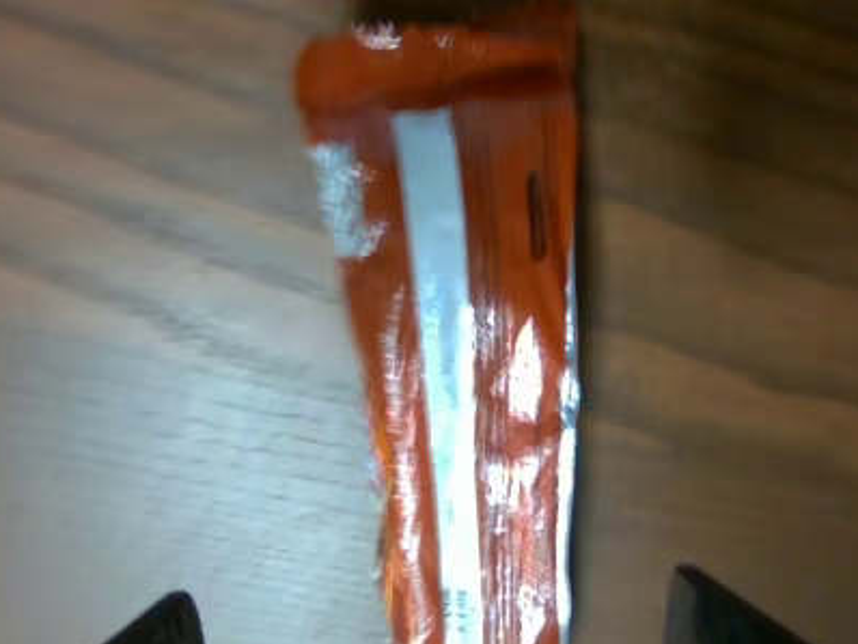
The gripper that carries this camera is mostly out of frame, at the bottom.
hand lined up w/ the orange-red packet at pixel (436,104) to within 0.026 m? (yes/no) no
Depth reading at the orange-red packet at pixel (436,104)? I need it in meters. A rough figure will do. 0.12 m
